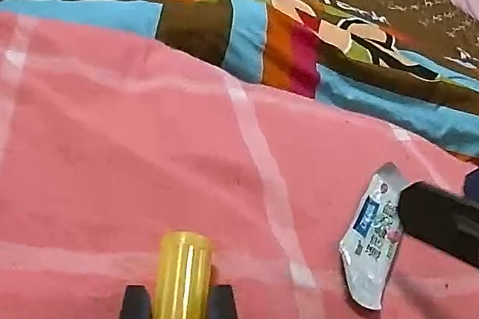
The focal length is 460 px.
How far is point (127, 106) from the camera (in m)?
0.186
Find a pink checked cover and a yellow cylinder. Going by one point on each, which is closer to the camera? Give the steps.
Pink checked cover: at (36, 156), depth ≈ 15.3 cm
Yellow cylinder: at (185, 254), depth ≈ 12.3 cm
Depths: 12.3 < 15.3
Answer: yellow cylinder
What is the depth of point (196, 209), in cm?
15.2
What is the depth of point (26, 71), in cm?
18.4
